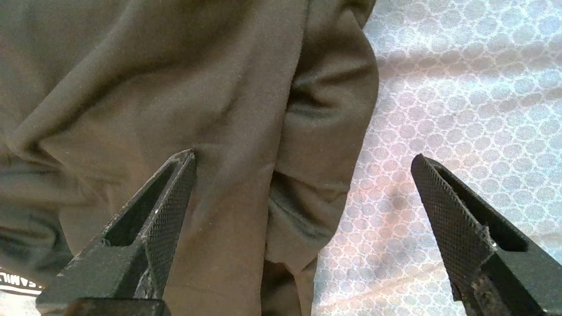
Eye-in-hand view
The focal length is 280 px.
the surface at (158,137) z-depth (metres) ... 0.14
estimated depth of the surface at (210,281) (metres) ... 0.16
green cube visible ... No.
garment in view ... Yes.
